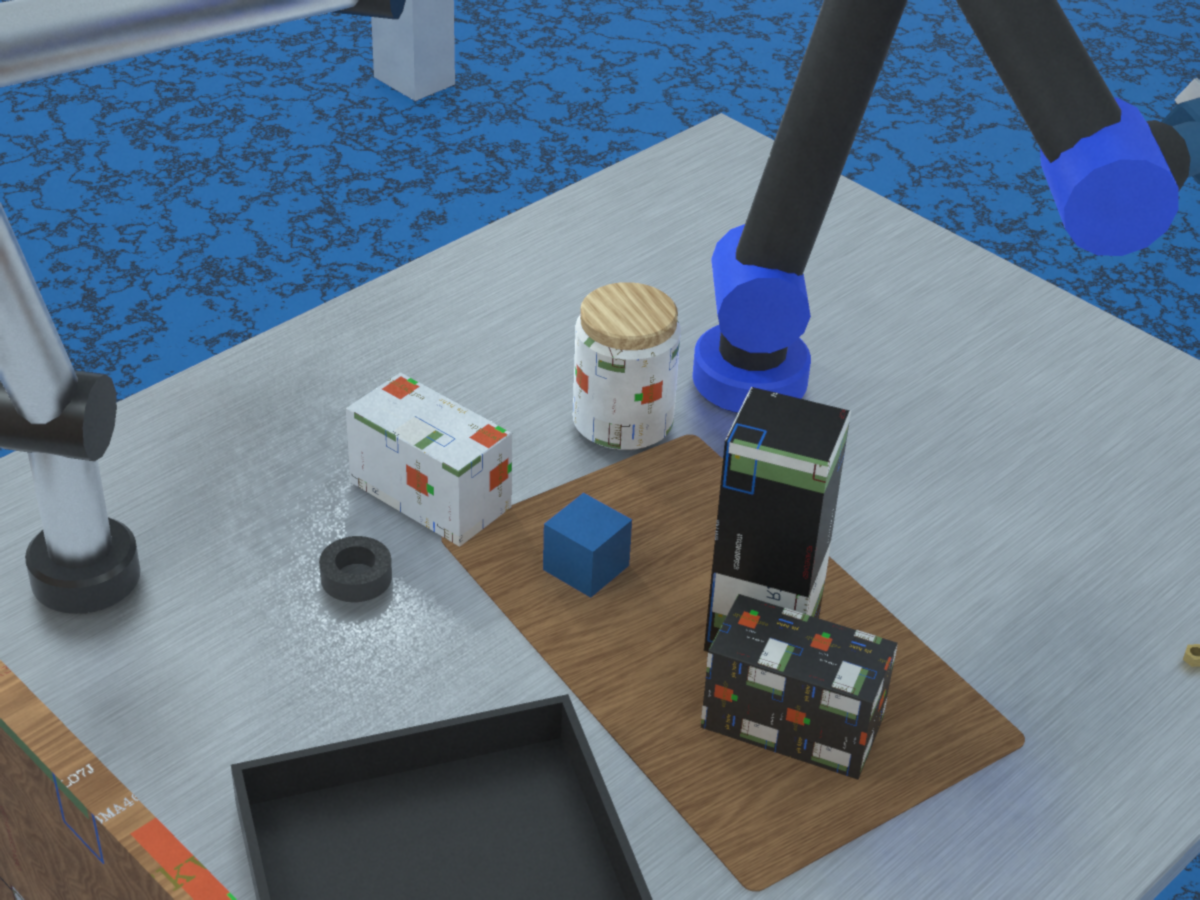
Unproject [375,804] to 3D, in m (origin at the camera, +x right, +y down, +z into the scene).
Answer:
(-0.157, 0.248, 1.312)

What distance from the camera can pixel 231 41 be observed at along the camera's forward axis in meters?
4.063

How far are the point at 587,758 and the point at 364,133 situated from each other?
2663 mm

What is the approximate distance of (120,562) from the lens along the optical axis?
4.742ft

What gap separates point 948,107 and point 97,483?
9.425ft

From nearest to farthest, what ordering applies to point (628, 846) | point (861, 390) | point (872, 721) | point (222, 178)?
point (628, 846) → point (872, 721) → point (861, 390) → point (222, 178)

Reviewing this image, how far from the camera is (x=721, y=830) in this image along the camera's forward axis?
1.307 m

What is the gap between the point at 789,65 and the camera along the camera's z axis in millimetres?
4070

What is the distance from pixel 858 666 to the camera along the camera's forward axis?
51.98 inches

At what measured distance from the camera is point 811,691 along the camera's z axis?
1311mm

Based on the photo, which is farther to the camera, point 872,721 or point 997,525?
point 997,525

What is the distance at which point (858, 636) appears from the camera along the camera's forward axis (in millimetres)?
1343

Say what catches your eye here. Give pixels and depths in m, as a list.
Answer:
- block [587, 544]: 1.456 m

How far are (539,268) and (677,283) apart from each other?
0.446 feet

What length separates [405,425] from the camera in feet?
4.959

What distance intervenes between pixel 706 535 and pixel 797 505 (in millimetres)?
231

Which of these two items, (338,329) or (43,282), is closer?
(338,329)

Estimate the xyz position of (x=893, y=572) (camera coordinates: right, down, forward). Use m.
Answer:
(0.237, 0.099, 1.520)
